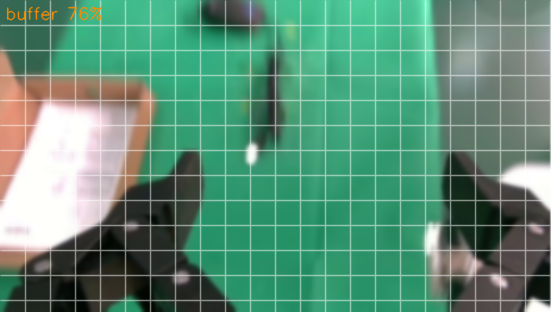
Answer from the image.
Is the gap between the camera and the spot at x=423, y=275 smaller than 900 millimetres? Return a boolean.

True

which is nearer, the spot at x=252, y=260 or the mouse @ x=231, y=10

The spot at x=252, y=260

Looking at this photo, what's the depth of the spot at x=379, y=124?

457 millimetres

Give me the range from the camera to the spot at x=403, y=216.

422 millimetres

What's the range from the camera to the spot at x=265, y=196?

448 millimetres

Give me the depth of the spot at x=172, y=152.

474 millimetres

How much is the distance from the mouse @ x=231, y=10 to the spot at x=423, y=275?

405 millimetres

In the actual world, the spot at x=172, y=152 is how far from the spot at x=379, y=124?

255 millimetres

